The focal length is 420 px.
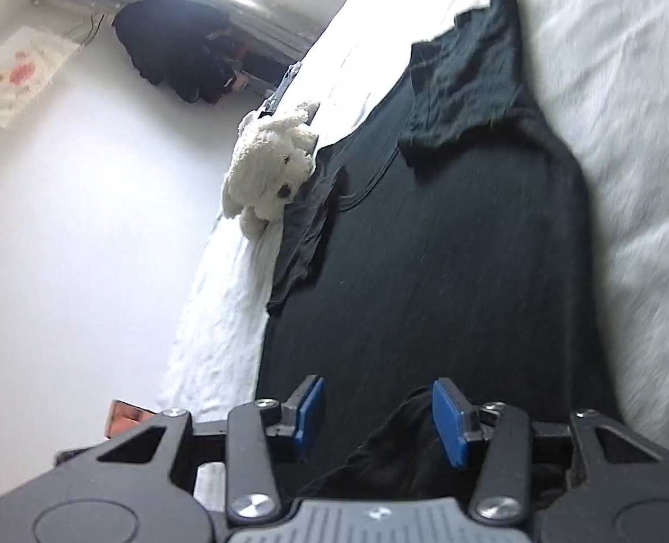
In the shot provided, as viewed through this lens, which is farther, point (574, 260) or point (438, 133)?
point (438, 133)

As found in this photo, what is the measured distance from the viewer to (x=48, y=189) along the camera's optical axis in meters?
1.789

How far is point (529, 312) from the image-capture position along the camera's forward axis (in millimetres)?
166

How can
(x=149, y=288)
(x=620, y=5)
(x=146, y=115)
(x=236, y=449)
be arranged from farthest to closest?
(x=146, y=115), (x=149, y=288), (x=620, y=5), (x=236, y=449)

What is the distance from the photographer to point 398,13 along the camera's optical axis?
1.983 feet

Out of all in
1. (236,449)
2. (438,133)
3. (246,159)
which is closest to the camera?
(236,449)

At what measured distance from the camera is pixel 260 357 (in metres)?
0.490

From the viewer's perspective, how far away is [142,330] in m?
1.828

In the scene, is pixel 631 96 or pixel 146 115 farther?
pixel 146 115

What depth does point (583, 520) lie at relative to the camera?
43 millimetres

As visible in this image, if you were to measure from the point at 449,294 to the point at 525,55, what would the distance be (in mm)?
185

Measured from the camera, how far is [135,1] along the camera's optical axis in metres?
2.133

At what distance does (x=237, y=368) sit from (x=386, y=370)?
367 mm

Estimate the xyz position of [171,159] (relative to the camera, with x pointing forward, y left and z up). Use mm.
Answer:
(2246, 960, 650)

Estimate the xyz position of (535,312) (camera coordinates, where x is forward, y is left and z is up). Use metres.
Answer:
(0.164, -0.086, -0.017)

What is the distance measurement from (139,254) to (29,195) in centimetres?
72.1

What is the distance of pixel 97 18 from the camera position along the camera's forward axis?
2.187 metres

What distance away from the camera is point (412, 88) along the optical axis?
0.398 metres

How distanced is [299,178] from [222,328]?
1.097ft

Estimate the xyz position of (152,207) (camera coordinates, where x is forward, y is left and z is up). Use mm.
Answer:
(2086, 985, 347)

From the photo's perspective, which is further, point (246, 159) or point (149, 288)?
point (149, 288)

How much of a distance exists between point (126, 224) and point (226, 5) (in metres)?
1.441

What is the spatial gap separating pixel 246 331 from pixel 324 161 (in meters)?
0.267
